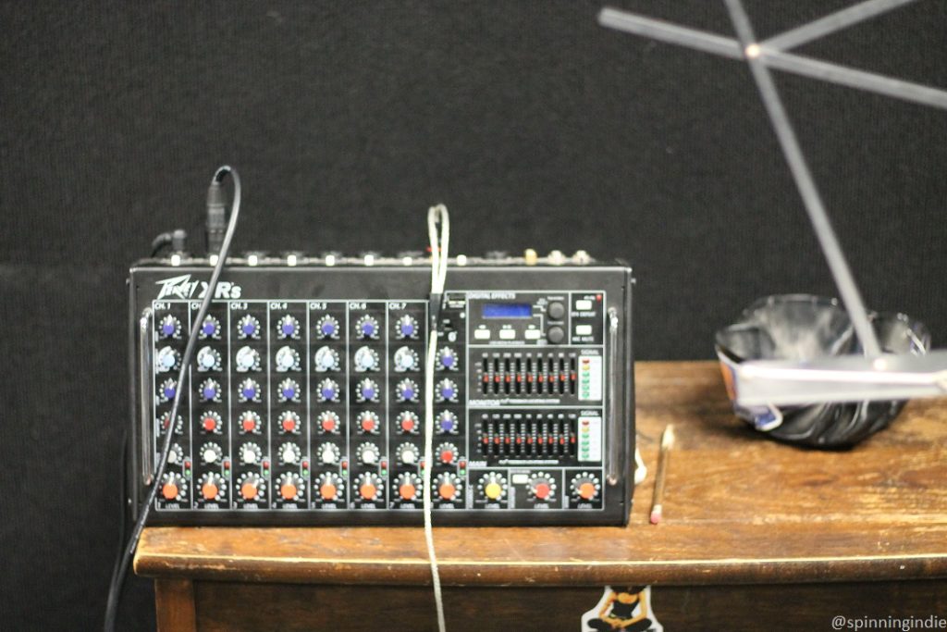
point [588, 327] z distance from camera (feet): 5
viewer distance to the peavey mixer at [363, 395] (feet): 5
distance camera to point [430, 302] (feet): 5
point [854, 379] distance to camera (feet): 4
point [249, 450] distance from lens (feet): 5
